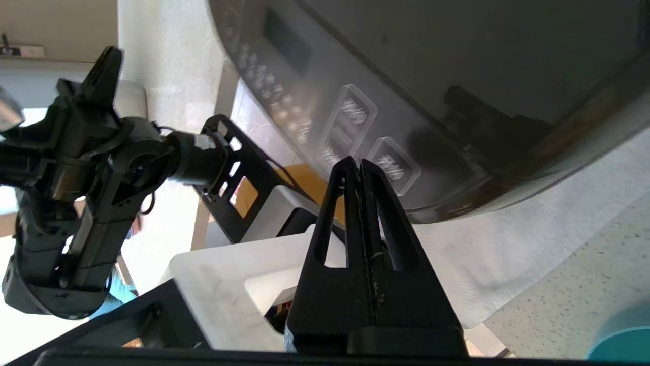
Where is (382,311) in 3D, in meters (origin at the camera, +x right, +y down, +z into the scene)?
(0.012, 0.028, 0.074)

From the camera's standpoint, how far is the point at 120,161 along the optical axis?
414 mm

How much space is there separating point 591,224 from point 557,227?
0.072 ft

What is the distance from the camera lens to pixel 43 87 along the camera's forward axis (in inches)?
65.59

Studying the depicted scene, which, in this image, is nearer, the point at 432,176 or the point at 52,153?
the point at 432,176

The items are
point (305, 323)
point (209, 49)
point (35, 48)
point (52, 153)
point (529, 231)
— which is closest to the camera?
point (305, 323)

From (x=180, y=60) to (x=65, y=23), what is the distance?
160.4cm

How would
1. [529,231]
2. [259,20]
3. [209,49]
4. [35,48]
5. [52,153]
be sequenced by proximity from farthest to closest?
[35,48]
[209,49]
[52,153]
[529,231]
[259,20]

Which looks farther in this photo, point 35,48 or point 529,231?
point 35,48

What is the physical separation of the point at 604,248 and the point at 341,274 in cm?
26.8

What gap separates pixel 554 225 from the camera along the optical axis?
0.266 metres

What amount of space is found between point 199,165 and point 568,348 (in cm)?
49.2

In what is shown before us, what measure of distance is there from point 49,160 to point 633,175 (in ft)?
1.830

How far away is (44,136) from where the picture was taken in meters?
0.370

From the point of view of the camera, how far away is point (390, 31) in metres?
0.120

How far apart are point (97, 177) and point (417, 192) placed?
17.29 inches

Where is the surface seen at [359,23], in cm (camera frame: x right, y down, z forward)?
(1.3, -6.3, 12.9)

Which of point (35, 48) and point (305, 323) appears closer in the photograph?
point (305, 323)

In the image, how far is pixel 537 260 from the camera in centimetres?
28.2

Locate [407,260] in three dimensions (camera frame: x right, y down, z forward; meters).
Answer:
(0.022, 0.020, 0.089)

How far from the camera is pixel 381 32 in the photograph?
12.3 cm

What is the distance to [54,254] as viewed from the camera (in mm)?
439

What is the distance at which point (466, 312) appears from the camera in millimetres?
340
